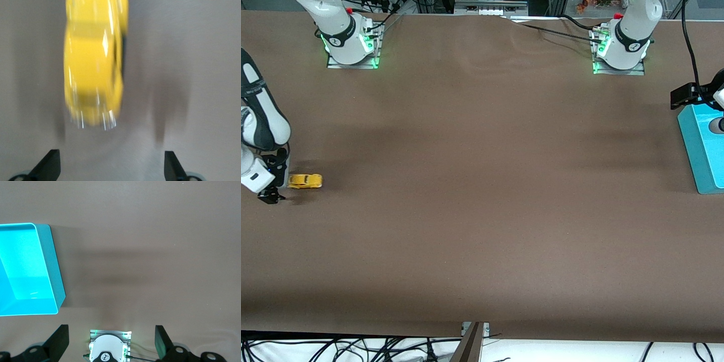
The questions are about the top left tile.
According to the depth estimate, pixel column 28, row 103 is one hundred sixty-seven millimetres from the camera.
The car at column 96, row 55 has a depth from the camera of one hundred thirteen millimetres.
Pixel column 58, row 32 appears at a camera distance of one hundred fifty-five millimetres.
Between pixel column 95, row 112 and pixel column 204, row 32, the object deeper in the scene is pixel column 204, row 32.
